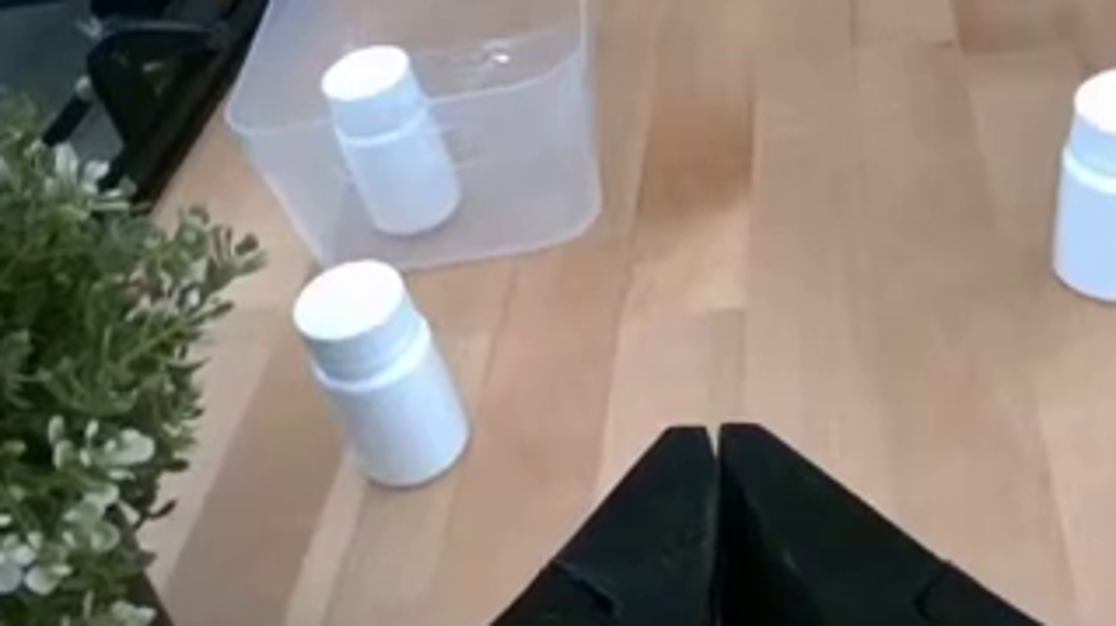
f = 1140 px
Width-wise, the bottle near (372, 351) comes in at 36 mm.
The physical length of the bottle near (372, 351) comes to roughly 78 mm.
